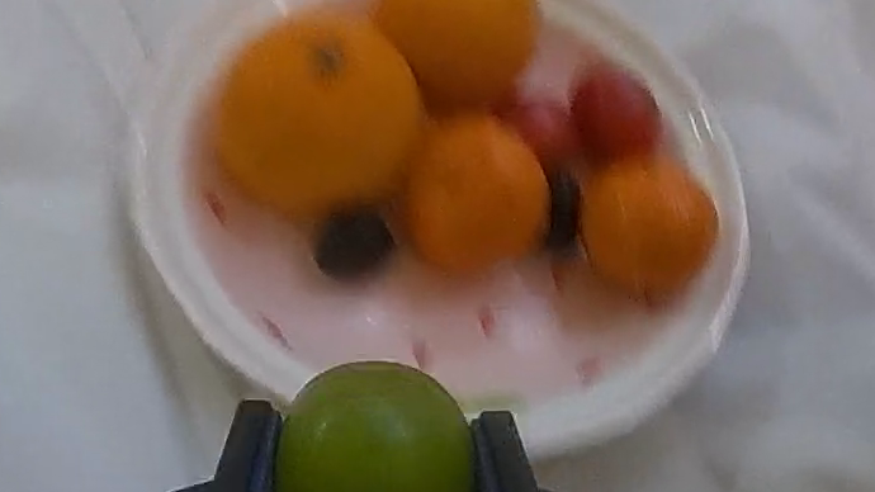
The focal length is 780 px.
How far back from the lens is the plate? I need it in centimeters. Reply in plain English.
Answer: I'd estimate 23.7 centimetres.
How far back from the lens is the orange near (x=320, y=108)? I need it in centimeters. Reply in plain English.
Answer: I'd estimate 21.5 centimetres.
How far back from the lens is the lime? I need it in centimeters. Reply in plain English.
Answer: I'd estimate 10.8 centimetres.
